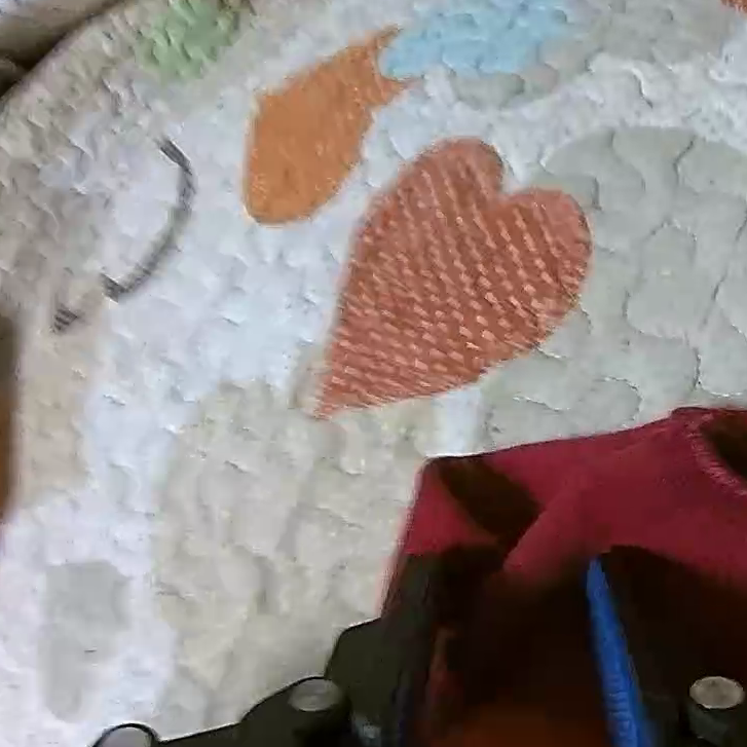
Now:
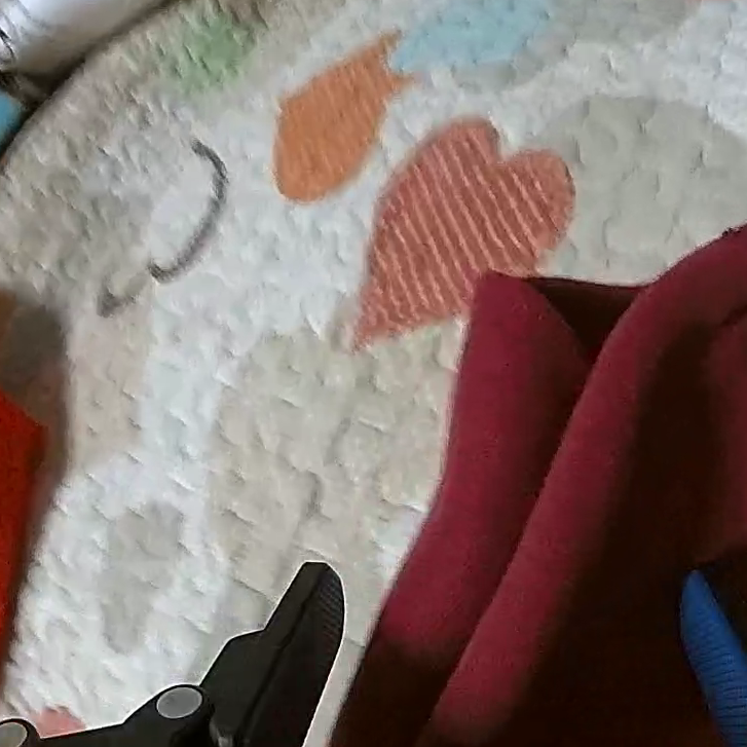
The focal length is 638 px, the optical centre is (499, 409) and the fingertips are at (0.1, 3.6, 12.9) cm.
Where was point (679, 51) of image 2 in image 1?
[724, 79]
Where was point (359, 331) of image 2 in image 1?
[323, 393]
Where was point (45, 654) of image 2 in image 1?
out of view
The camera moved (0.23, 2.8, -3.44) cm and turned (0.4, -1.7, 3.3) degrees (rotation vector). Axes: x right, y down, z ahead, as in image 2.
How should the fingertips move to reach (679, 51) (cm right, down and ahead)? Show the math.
Match in image 1: (724, 79)
Lens distortion: large, but it has little effect on this depth
Corrected for the turn = (724, 79) rotated by (-0.4, 1.7, -3.3) degrees = (725, 68)
Shift in x = 725 - 679 = 46 px
Pixels from centre = 725 - 499 = 226 px
Depth = (focal length · move right - pixels from centre · move ahead) / shift = (638 · 0.23 - 226 · (-3.44)) / 46 = (146.74 - (-777.44)) / 46 = 924.18 / 46 = 20.1 cm
Right of the camera ≈ 6.6 cm
Down from the camera ≈ -13.2 cm
From the fingertips = (right, down, depth) - fingertips = (6.6, -13.2, 20.1) - (0.1, 3.6, 12.9) = (6.5, -16.8, 7.2) cm
Would closing now pinch that exact spot? no
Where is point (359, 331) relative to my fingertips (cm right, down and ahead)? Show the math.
Match in image 1: (323, 393)
Lens distortion: small
Corrected for the turn = (323, 393) rotated by (-0.4, 1.7, -3.3) degrees = (343, 407)
Shift in y = 407 - 331 = 76 px
Pixels from centre = 407 - 409 = -2 px
Depth = (focal length · move down - pixels from centre · move ahead) / shift = (638 · 2.8 - (-2) · (-3.44)) / 76 = (1786.4 - 6.88) / 76 = 1779.52 / 76 = 23.4 cm
Right of the camera ≈ -5.3 cm
Down from the camera ≈ -2.9 cm
From the fingertips = (right, down, depth) - fingertips = (-5.3, -2.9, 23.4) - (0.1, 3.6, 12.9) = (-5.4, -6.5, 10.5) cm
Would closing now pinch that exact spot? no
